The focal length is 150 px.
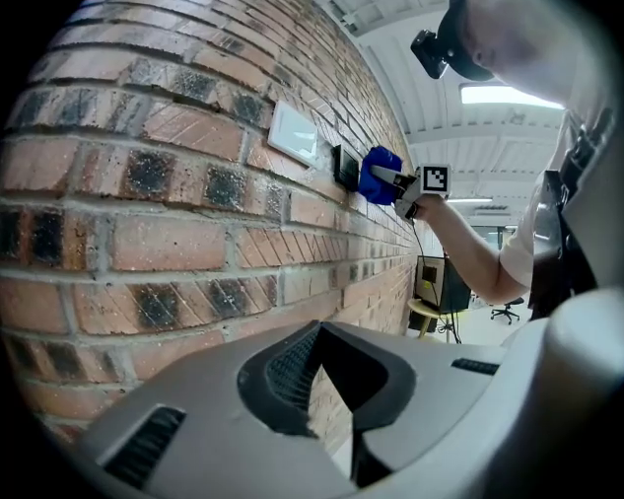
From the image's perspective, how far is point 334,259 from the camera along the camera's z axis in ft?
1.017

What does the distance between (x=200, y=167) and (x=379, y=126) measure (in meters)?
0.787

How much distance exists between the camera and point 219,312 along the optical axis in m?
0.146

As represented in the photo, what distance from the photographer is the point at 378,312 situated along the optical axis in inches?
23.20

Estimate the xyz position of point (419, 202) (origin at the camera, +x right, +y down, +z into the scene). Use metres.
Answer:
(0.252, -0.110, 0.295)

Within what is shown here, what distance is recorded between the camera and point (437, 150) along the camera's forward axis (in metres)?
1.768

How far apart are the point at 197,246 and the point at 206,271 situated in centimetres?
2.8

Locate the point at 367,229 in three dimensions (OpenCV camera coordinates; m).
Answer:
(0.168, -0.062, 0.435)

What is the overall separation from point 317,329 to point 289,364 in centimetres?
3.3

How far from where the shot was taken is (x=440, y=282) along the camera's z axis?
101.0 centimetres

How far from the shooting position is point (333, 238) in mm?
302

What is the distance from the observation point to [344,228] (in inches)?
13.14

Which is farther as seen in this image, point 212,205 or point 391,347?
point 212,205

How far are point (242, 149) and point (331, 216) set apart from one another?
0.642 ft

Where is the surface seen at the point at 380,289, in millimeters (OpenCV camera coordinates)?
(284, 168, 579)

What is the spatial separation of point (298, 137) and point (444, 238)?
0.381 metres

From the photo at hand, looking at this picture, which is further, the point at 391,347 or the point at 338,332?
the point at 338,332

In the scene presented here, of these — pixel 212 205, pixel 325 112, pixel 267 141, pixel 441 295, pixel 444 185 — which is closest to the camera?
pixel 212 205

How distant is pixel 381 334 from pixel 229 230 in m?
0.171

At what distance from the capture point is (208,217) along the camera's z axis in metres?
0.135

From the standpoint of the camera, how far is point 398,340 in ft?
0.237

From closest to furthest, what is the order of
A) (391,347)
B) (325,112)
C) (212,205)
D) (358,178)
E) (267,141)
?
(391,347), (212,205), (267,141), (325,112), (358,178)

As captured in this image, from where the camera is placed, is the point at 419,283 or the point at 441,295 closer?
the point at 441,295
